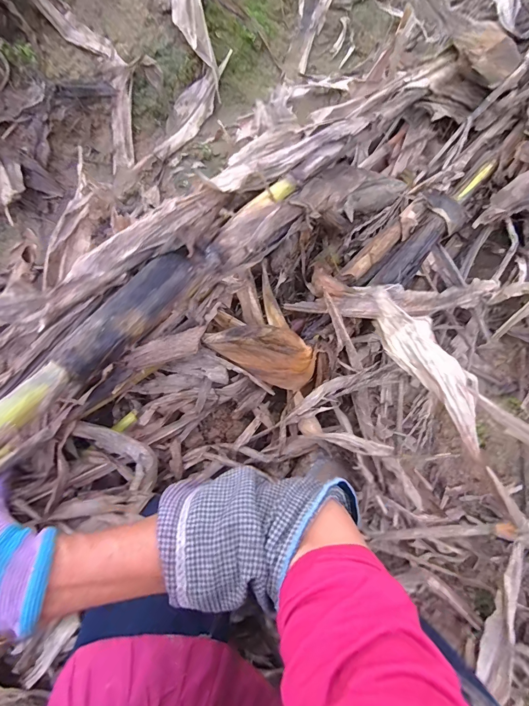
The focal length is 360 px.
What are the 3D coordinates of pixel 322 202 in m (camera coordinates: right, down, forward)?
(0.084, -0.219, 0.527)

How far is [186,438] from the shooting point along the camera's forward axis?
558mm

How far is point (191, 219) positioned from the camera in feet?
1.33

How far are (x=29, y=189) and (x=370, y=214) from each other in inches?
31.12

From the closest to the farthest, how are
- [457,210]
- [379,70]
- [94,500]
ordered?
1. [94,500]
2. [457,210]
3. [379,70]

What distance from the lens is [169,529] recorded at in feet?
0.86

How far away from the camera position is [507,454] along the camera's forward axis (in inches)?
24.71

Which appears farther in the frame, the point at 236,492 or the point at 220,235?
the point at 220,235

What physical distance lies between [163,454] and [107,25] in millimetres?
1002

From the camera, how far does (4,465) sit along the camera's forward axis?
48.0 cm

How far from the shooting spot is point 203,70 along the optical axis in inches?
35.38

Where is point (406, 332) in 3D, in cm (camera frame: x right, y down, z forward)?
(11.4, -1.6, 29.0)

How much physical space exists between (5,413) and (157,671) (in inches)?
11.03

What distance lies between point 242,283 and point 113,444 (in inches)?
11.69

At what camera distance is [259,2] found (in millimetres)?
916

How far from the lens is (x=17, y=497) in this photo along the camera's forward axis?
19.87 inches

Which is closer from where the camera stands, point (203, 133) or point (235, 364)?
point (235, 364)

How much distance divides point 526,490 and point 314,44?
116.9 centimetres

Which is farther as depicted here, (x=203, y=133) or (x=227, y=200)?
(x=203, y=133)

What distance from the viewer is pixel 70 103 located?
0.83 meters

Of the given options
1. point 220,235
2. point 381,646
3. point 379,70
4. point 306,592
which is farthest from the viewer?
point 379,70

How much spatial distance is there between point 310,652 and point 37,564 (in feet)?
0.58

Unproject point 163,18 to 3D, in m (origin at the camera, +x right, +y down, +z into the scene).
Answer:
(-0.239, -0.794, 0.858)
